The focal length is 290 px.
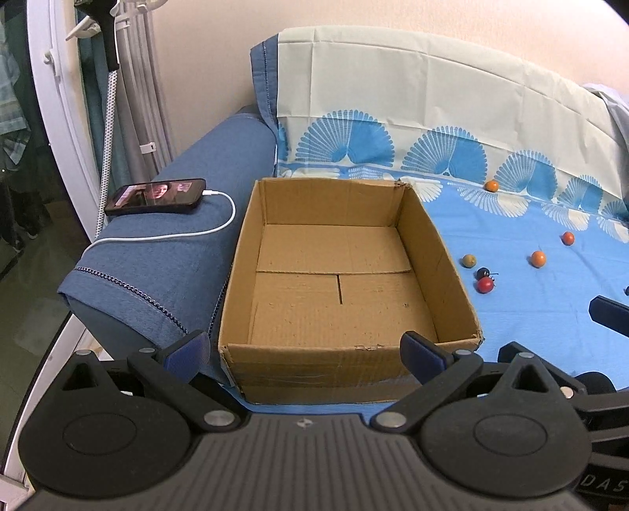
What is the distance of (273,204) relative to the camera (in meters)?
0.530

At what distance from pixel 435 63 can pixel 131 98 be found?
2.740 feet

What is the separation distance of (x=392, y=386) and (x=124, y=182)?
0.887m

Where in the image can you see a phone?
[157,195]

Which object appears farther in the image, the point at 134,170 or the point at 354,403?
the point at 134,170

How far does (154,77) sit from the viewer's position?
2.528ft

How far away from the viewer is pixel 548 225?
610 mm

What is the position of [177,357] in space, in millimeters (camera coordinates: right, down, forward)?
(-49, 36, 99)

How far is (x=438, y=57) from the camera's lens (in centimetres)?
56.9

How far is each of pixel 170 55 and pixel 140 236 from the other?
86.1cm

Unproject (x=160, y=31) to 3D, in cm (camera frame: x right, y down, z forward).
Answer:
(-51.4, -81.2, 68.3)

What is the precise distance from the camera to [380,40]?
57.3 cm

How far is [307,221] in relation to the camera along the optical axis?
1.818 ft

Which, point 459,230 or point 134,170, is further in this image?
point 134,170

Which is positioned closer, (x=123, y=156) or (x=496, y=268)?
(x=496, y=268)

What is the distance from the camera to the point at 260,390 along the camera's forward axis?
12.27 inches

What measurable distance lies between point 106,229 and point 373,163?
0.661 m

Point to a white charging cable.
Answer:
(220, 228)

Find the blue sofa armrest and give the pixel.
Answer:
[157,267]

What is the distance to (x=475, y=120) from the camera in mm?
640
